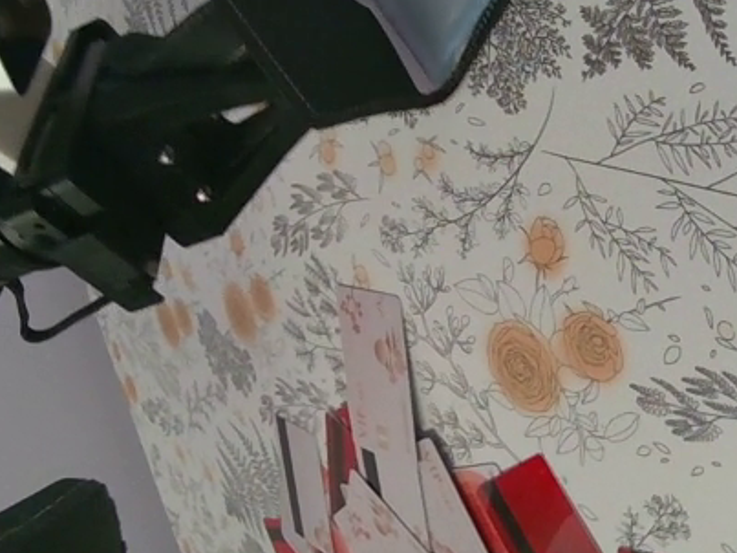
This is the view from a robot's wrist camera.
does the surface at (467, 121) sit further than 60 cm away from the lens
No

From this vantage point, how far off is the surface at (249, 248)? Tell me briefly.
Roughly 48.2 cm from the viewpoint.

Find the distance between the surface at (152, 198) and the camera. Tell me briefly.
Looks like 28.7 cm.

